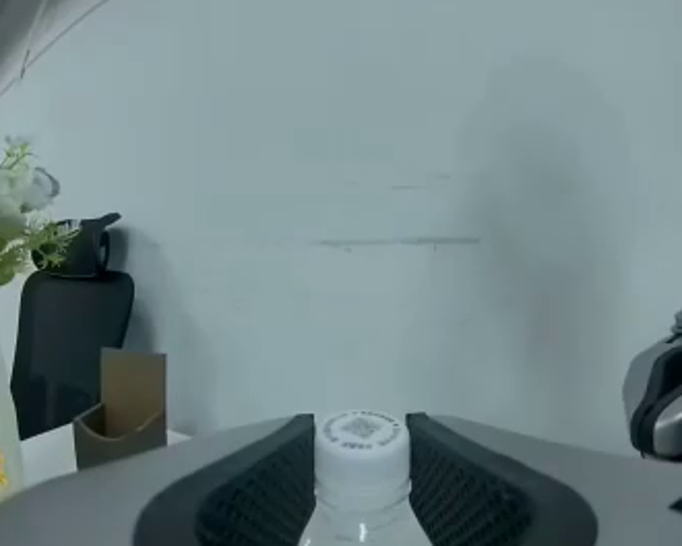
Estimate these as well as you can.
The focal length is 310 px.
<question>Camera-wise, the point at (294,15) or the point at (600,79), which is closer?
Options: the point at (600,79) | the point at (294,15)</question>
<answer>the point at (600,79)</answer>
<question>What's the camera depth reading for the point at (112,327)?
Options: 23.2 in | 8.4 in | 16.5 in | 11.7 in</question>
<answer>23.2 in</answer>
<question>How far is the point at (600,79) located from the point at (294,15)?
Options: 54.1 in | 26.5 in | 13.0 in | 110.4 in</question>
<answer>26.5 in</answer>
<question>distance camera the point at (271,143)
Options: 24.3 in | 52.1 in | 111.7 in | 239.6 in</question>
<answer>24.3 in</answer>
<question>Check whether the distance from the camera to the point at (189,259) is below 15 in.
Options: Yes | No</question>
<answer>No</answer>
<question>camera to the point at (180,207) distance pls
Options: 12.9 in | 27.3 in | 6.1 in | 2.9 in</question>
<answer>27.3 in</answer>
